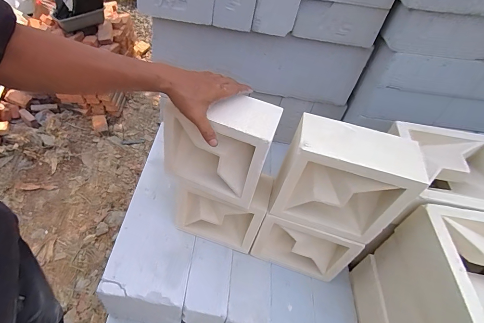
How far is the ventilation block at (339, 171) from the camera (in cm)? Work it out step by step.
Edge pixels: (288, 147), (427, 188)
Real span ≈ 26.9 cm
Span in the image = sqrt((427 - 288)^2 + (188 - 147)^2) = 145 px
Focal length ≈ 300 px
Distance from the camera = focal length * real span / span in the image = 300 * 26.9 / 145 = 55.7 cm
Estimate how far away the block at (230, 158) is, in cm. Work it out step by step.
Edge pixels: (163, 109), (270, 147)
Real span ≈ 22.5 cm
Span in the image = sqrt((270 - 163)^2 + (147 - 109)^2) = 114 px
Distance from the camera = focal length * real span / span in the image = 300 * 22.5 / 114 = 59.2 cm
